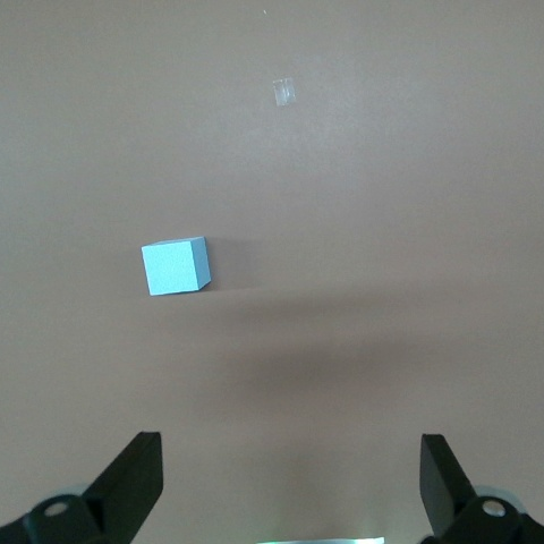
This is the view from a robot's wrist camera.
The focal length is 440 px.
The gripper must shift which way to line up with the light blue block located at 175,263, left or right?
To grasp the light blue block located at 175,263, the jaws have to slide left.

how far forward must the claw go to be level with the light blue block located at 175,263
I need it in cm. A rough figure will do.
The axial distance from the jaws to the light blue block located at 175,263 is 36 cm.

